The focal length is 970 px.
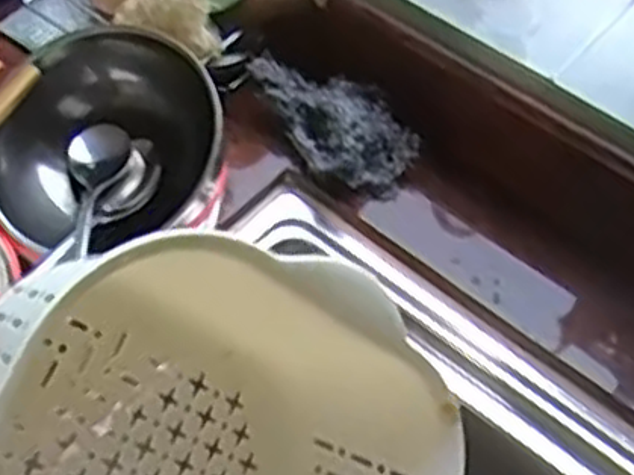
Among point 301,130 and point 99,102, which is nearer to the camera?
point 99,102

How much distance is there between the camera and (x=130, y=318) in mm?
430

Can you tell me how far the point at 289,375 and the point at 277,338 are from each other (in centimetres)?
2.4

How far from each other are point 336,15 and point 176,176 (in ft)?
0.624

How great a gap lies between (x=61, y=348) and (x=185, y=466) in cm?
8.9

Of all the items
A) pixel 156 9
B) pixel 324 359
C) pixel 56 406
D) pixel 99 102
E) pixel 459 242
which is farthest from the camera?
pixel 459 242

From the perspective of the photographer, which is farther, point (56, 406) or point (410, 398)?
point (410, 398)

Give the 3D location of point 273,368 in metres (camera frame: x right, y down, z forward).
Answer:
(-0.021, 0.064, 0.471)

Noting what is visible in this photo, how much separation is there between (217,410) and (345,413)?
6.9 cm

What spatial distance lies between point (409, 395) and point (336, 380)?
0.129 ft

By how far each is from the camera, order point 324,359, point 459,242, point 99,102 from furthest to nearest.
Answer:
point 459,242 > point 99,102 > point 324,359

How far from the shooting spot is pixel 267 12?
645 mm

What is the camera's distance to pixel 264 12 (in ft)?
2.111

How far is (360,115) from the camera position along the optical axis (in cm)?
61.6

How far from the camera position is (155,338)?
1.439 ft

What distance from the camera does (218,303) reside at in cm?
44.3

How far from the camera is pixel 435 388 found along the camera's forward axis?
16.61 inches

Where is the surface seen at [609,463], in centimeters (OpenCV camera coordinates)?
(16.3, 12.6, 53.5)

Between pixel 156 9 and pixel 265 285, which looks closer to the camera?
pixel 265 285

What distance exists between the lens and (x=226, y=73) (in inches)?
26.15

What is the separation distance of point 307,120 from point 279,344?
0.673 feet

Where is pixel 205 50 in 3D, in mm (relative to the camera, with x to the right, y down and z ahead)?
(-71, -119, 619)

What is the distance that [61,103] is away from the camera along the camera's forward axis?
55.2 cm
